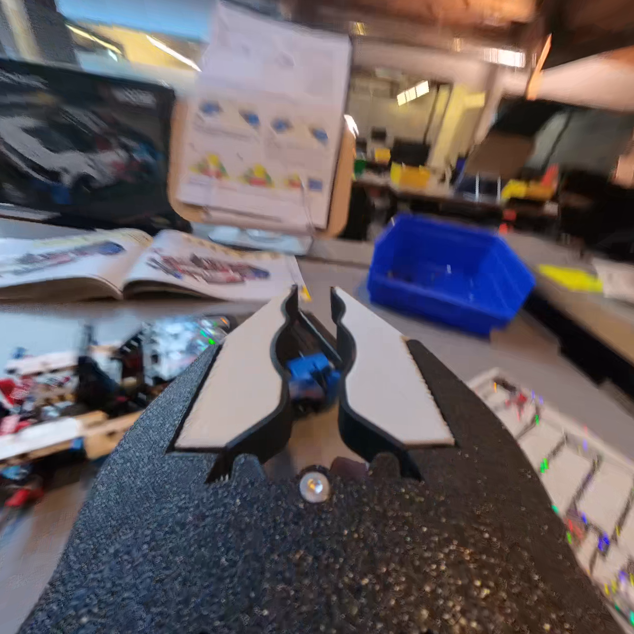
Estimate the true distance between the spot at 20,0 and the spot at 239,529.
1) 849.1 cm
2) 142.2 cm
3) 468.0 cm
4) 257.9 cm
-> 1
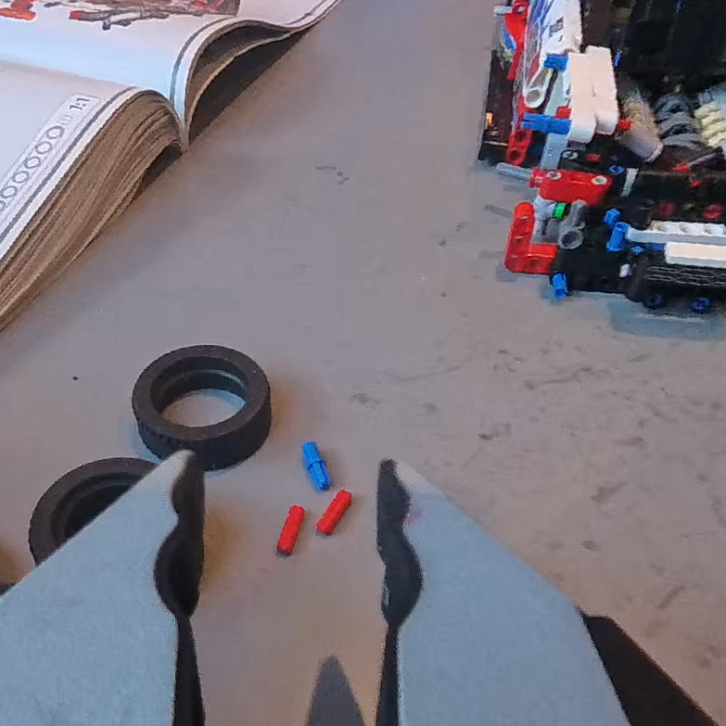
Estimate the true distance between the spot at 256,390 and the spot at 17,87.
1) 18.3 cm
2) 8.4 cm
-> 1
